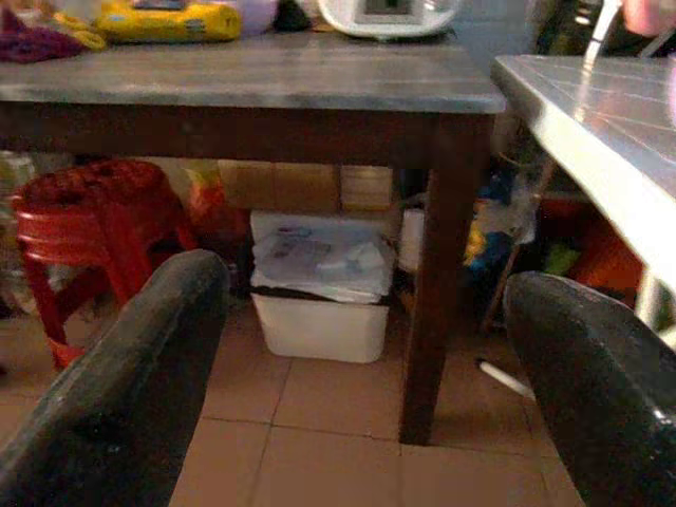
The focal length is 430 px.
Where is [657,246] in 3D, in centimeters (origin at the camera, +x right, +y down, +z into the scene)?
(19.5, -0.2, 26.7)

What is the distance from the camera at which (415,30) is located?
774 millimetres

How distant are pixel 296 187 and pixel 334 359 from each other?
0.44 metres

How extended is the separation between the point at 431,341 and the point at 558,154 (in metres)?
0.38

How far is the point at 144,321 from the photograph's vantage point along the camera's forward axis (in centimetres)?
6.9

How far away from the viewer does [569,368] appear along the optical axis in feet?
0.25

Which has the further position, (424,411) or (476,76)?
(424,411)

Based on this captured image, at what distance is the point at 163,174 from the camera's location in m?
0.94

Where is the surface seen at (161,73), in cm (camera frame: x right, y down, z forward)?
(-24.2, -23.6, 58.1)

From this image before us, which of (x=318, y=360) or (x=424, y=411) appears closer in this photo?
(x=424, y=411)

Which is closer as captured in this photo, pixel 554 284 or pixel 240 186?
pixel 554 284

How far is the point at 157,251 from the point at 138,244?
0.967ft

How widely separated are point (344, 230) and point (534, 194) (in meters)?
0.44

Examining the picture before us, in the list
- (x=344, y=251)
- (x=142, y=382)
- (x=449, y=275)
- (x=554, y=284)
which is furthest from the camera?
(x=344, y=251)

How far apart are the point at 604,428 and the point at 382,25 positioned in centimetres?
83.4

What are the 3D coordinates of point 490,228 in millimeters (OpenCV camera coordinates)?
(286, -40, 831)

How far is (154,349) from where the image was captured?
6.5 centimetres

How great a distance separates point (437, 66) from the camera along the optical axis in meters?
0.61

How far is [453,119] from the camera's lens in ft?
1.63

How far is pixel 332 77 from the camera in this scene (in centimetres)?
54.8

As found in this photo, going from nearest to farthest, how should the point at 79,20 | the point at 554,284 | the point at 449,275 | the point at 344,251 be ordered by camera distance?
the point at 554,284 < the point at 449,275 < the point at 79,20 < the point at 344,251

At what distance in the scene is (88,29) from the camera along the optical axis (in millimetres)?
754

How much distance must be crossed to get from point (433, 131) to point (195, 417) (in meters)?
0.48
